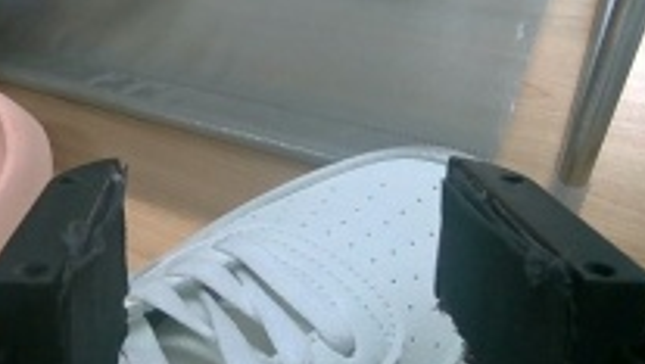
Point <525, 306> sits 8 centimeters from the camera.
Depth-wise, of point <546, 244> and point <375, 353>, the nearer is point <546, 244>.
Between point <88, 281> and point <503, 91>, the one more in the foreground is point <88, 281>.
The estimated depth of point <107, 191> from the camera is 9 centimeters.
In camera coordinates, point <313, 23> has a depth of 36 centimeters.
